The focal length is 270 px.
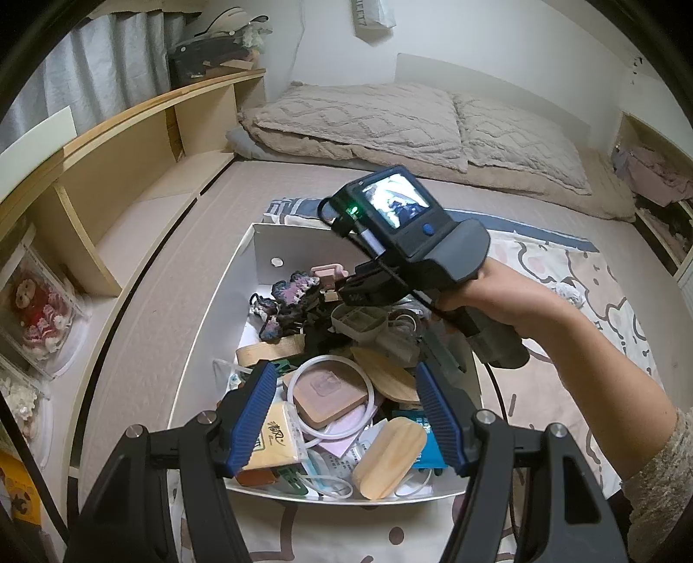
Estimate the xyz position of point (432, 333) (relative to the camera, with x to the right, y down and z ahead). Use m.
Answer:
(0.097, 0.040, 0.278)

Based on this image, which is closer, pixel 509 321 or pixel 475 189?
pixel 509 321

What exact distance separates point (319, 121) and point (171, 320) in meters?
0.699

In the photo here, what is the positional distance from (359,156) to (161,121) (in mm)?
700

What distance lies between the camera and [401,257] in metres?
0.184

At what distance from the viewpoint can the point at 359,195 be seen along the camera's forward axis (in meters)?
0.189

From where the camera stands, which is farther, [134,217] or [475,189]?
[475,189]

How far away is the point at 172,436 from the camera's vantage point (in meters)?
0.065

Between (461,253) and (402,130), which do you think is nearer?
(461,253)

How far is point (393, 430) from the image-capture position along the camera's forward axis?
0.217 m

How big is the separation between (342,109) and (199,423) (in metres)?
0.905

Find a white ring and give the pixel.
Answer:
(304,428)

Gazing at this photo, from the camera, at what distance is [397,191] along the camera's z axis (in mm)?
204

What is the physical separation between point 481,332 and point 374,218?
0.128m

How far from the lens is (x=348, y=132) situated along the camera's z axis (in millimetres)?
710

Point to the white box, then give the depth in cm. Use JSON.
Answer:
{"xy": [260, 247], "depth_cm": 35.8}

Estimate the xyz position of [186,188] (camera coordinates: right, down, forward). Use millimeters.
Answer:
(-434, -297, 593)

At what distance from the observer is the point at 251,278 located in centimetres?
36.0

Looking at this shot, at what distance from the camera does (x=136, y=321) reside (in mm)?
355

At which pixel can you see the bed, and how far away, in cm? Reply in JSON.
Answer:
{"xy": [182, 277], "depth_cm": 42.2}
